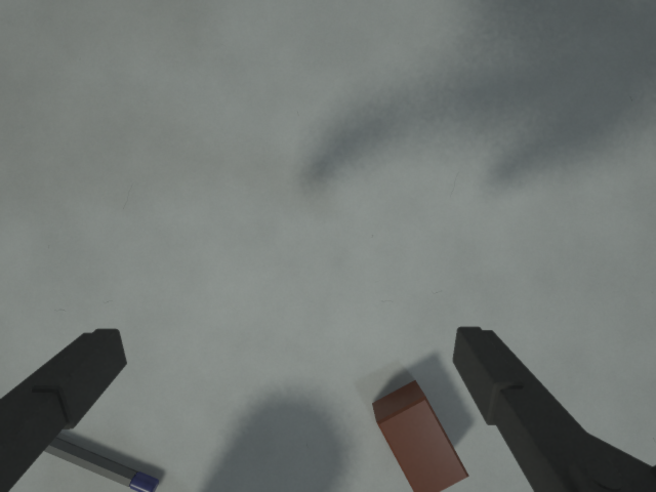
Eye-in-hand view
Is it more than 40 centimeters from the camera to point (231,121)?
A) No
B) Yes
A

ok so the block located at (418,440) and point (364,406), which one is further away from the camera in this shot
A) point (364,406)
B) the block located at (418,440)
A

Give me the direct distance from the block located at (418,440) to point (60,91).
A) 4.0 centimeters
B) 14.9 centimeters
C) 7.8 centimeters
D) 28.8 centimeters
D

From where this photo was taken, how far away is point (410,289)?
A) 37.5 centimeters
B) 5.5 centimeters
C) 10.5 centimeters
D) 19.8 centimeters
D

I'd like the distance from the camera to the pencil located at (103,465).
A) 10.0 centimeters
B) 19.2 centimeters
C) 2.7 centimeters
D) 5.2 centimeters
B

